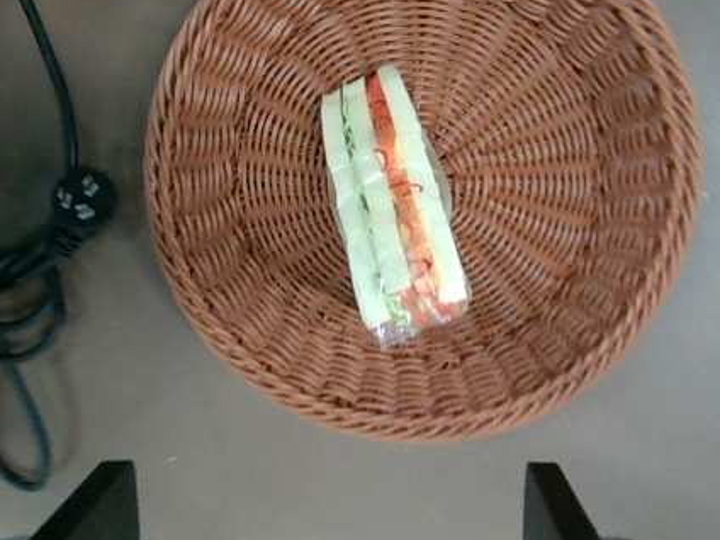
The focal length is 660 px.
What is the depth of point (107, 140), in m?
0.402
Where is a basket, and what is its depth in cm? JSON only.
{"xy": [537, 56], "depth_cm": 37.0}
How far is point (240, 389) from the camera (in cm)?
43.4
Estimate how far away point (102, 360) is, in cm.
43.3
